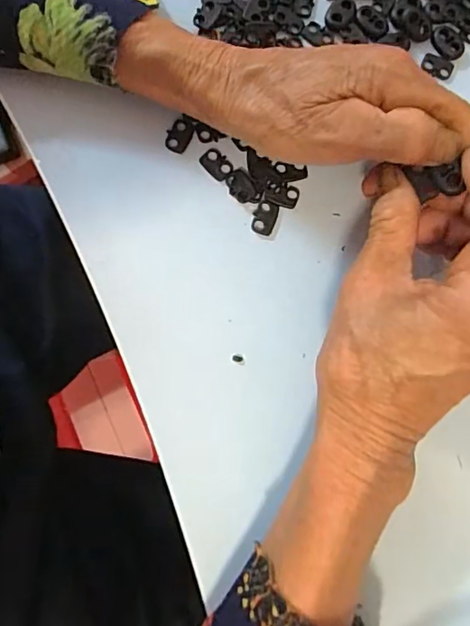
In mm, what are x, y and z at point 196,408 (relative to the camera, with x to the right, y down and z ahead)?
(-19, 45, 275)

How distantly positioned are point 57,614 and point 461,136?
1.302 ft

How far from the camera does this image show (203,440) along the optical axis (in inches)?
10.80

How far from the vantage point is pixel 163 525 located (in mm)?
458

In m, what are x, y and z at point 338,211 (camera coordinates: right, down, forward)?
(0.057, -0.057, 0.274)

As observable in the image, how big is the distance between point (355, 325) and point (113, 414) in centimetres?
82.6

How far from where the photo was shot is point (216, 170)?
276mm

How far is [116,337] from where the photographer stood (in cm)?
27.4

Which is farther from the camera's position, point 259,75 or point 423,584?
point 423,584

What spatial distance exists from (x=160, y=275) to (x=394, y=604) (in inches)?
7.61

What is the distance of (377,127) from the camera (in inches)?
7.70

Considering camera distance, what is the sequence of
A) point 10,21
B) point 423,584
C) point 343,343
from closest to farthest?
1. point 343,343
2. point 10,21
3. point 423,584

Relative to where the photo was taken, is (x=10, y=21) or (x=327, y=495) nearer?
(x=327, y=495)

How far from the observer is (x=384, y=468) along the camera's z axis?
0.21 m

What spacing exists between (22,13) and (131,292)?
0.466 feet

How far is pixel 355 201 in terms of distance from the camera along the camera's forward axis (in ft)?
0.89

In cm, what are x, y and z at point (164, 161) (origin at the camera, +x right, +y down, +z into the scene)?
(-3.8, -8.4, 27.7)

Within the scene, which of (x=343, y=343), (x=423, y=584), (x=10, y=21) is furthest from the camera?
(x=423, y=584)

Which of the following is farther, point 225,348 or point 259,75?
point 225,348

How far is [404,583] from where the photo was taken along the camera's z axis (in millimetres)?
265

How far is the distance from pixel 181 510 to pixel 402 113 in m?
0.21

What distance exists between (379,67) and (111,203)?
0.15m

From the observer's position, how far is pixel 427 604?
0.26 metres
